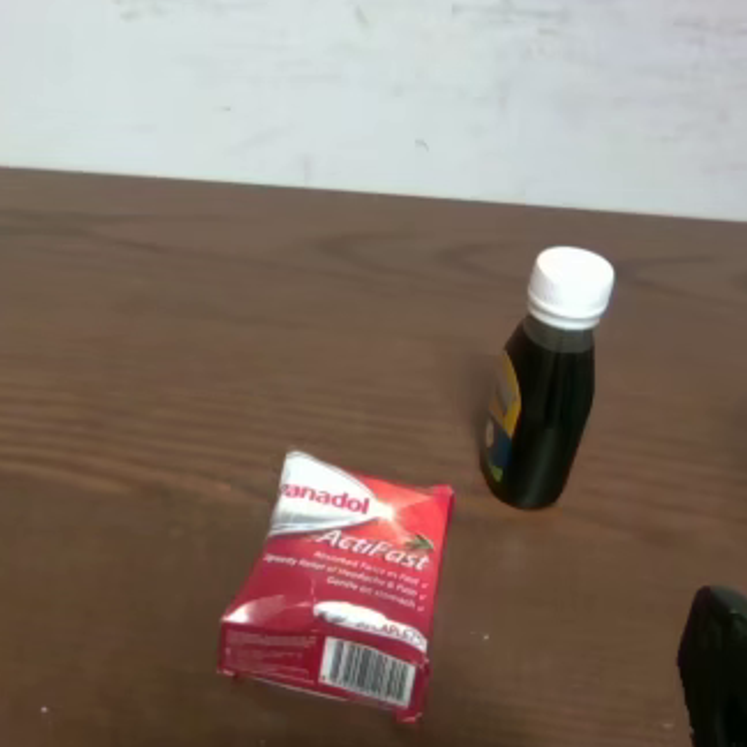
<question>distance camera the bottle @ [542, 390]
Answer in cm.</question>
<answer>~29.0 centimetres</answer>
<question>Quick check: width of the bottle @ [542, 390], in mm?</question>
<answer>~38 millimetres</answer>
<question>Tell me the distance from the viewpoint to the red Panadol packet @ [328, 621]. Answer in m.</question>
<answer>~0.241 metres</answer>
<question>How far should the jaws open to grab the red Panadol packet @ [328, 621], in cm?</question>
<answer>~6.0 centimetres</answer>
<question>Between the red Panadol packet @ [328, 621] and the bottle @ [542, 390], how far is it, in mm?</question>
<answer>~122 millimetres</answer>
